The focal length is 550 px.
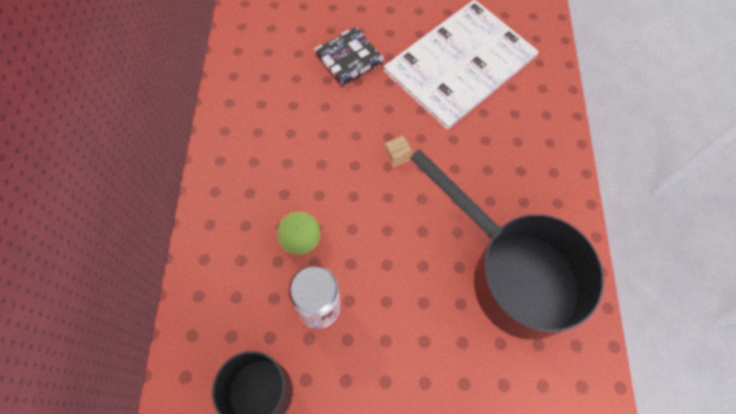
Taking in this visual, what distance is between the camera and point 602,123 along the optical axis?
1679 millimetres

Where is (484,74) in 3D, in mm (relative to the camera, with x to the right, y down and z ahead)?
(216, -246, 998)

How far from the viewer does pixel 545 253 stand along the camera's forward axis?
88.6 centimetres

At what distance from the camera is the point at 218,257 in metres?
0.876

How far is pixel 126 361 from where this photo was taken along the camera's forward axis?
1167 mm

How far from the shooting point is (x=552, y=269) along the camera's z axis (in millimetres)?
877

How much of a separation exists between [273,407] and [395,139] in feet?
1.479

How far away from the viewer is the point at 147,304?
49.78 inches

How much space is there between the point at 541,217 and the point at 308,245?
0.352 meters

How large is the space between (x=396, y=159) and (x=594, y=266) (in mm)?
345

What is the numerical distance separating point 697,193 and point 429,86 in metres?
1.072

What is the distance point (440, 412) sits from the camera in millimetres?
803

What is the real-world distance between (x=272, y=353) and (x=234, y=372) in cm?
6.3

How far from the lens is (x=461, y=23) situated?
1.039 metres

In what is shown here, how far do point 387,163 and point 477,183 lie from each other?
0.158 metres

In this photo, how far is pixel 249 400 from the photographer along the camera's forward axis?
80.0cm

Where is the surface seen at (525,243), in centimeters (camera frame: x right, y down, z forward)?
(25.6, 5.8, 89.2)

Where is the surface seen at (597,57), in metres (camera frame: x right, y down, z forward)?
(0.759, -0.493, 1.770)
